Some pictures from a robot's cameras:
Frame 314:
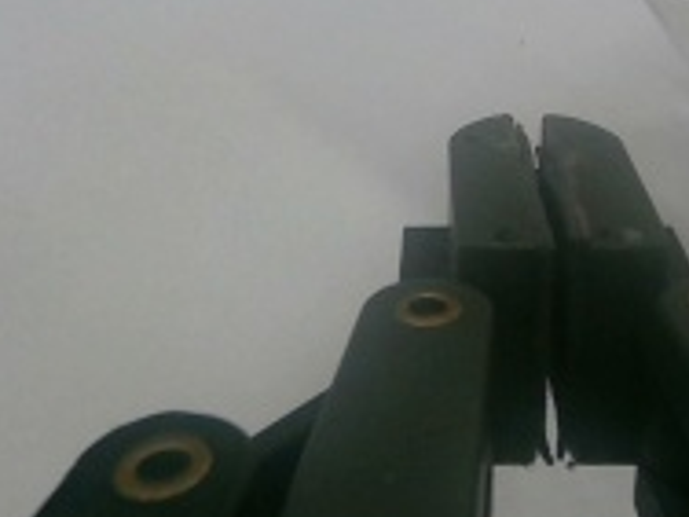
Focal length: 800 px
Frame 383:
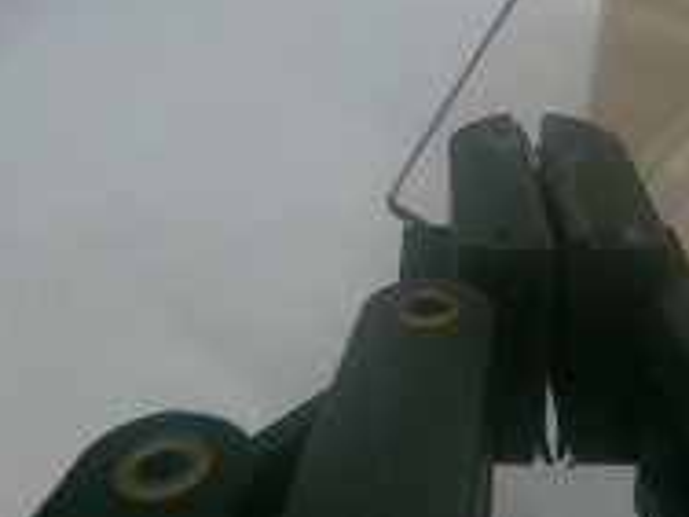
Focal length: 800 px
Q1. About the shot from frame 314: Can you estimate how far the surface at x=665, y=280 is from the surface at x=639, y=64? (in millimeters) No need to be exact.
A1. about 161 mm

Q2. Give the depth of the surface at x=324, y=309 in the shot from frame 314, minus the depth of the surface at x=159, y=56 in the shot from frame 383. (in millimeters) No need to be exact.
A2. -174 mm

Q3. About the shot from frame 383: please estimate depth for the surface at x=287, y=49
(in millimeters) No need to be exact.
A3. about 354 mm

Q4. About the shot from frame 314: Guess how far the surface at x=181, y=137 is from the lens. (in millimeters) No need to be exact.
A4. about 243 mm

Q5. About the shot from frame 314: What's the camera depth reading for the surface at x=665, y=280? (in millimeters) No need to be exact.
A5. about 77 mm

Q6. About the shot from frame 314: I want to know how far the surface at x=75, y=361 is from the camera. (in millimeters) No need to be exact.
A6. about 206 mm

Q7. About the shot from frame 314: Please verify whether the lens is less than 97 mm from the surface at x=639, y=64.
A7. nope

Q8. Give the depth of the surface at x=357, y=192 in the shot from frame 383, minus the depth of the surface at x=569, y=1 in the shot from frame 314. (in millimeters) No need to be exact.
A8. 46 mm

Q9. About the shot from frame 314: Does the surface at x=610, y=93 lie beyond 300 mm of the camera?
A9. nope

